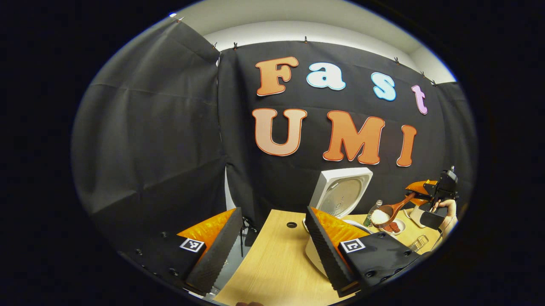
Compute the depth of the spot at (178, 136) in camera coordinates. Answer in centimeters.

49.7 centimeters or so.

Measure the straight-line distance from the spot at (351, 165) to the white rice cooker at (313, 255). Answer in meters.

They're about 0.578 meters apart.

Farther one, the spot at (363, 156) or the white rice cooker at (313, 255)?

The farther one is the spot at (363, 156).

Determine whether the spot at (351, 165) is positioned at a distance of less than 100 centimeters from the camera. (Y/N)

Y

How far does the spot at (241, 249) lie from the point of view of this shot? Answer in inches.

42.5 inches, roughly.

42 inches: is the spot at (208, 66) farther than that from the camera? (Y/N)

N

